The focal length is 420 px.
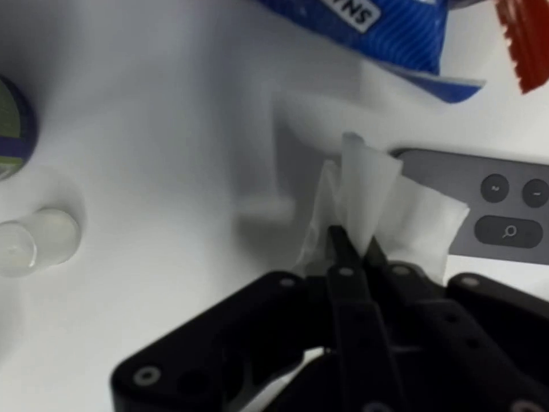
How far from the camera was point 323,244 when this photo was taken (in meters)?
0.171

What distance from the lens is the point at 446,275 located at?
7.91 inches

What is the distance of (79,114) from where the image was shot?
0.185m

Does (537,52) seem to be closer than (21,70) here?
Yes

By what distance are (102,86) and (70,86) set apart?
0.013 metres

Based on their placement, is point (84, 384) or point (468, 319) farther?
point (84, 384)

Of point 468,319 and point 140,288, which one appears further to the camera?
point 140,288

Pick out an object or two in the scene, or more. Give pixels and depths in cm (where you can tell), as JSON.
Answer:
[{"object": "small clear cylinder", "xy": [32, 242]}, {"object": "grey remote", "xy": [517, 209], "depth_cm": 19.4}]

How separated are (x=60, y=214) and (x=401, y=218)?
14.6 centimetres

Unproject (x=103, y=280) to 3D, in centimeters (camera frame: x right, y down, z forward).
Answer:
(-7.9, 3.4, 19.2)

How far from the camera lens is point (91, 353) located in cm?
19.5

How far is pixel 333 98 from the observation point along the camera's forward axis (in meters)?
0.191

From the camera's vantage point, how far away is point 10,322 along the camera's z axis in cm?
19.1

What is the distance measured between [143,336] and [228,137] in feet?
0.332

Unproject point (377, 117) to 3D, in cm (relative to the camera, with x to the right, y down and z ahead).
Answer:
(4.7, -4.1, 19.3)

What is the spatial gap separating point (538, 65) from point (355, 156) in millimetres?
66

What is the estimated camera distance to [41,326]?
0.631 feet

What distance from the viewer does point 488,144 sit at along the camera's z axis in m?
0.197
